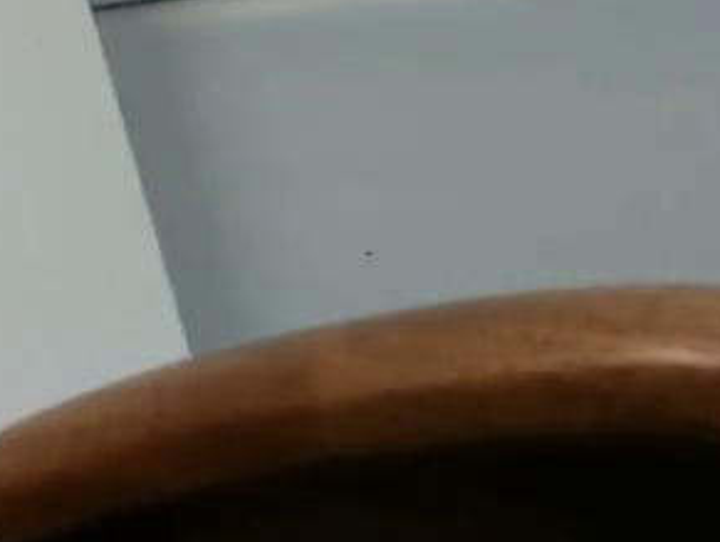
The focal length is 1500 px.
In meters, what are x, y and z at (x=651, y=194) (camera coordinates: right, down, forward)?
(0.100, -0.026, 0.517)

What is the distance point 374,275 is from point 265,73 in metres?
0.089

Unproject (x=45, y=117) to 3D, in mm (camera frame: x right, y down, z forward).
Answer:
(-109, -53, 522)

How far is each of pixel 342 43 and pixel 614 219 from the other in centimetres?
11.7

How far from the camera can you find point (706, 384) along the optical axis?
4.36 inches

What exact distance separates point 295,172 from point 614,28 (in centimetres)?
14.4

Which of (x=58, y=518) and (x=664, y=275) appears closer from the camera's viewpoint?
(x=58, y=518)

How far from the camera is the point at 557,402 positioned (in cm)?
11.2

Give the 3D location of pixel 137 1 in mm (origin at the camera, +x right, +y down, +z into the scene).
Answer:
(-86, -104, 581)

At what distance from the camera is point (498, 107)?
0.531 meters

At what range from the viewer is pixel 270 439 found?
11.6 cm

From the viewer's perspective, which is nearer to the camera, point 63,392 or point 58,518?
point 58,518

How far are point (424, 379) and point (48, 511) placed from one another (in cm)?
3.2

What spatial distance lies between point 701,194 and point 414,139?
0.107m

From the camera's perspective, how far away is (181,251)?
595 millimetres

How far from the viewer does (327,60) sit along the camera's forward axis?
555 millimetres

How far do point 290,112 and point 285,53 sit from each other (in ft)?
0.077

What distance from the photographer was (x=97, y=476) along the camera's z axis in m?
0.119

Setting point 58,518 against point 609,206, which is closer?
point 58,518

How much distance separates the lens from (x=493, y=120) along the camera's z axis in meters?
0.534

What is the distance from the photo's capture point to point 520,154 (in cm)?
53.5
